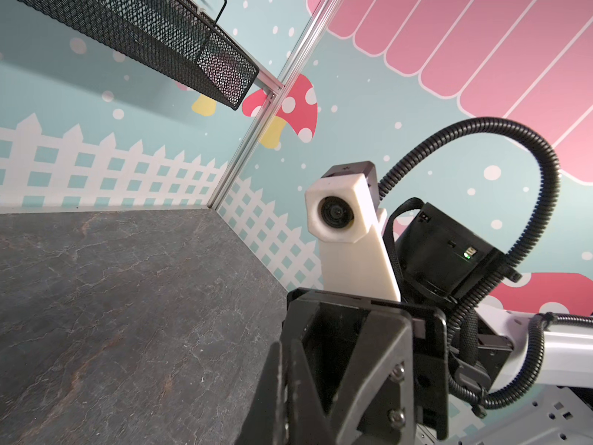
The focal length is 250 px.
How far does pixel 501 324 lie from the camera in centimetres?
24.9

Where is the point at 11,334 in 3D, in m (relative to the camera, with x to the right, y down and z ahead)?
(-0.351, 0.129, 0.290)

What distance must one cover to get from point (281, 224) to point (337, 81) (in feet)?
1.400

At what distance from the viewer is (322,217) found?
0.146m

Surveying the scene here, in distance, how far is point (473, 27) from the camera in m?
0.574

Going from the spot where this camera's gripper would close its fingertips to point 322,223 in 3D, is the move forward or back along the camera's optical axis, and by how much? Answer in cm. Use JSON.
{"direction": "forward", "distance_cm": 5.3}

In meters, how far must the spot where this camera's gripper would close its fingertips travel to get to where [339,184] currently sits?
0.080

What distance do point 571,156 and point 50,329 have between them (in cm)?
94.2

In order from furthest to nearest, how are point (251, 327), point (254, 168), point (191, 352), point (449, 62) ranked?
point (254, 168) → point (449, 62) → point (251, 327) → point (191, 352)

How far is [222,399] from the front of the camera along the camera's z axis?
399 mm

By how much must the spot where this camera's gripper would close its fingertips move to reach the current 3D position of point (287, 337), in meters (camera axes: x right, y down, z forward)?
(0.001, 0.008, 0.036)

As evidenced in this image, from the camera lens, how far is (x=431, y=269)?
19.8cm

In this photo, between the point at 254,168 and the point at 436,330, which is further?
the point at 254,168

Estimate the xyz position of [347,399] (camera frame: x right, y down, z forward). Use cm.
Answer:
(1.9, 6.2, 9.7)

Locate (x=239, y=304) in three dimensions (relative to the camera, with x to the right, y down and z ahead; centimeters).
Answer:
(-13.6, 18.0, 58.5)

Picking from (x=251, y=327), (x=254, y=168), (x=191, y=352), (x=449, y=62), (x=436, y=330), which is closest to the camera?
(x=436, y=330)

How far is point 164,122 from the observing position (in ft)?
1.835

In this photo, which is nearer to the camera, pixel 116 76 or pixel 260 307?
pixel 116 76

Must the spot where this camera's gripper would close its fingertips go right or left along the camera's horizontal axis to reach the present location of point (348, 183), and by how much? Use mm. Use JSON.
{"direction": "right", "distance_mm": 32}

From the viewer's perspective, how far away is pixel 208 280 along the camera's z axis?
578 millimetres

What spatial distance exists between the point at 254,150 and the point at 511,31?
0.686m

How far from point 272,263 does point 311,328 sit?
69.1cm

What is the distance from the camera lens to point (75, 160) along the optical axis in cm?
46.3

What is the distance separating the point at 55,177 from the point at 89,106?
15.1 cm

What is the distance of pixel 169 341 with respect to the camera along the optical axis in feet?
1.351

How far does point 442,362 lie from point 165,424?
363mm

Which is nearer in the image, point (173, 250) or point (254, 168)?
point (173, 250)
